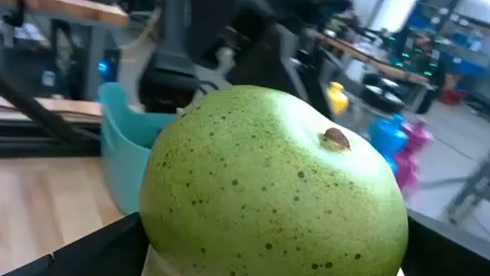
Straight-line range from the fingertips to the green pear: 1.3 in.
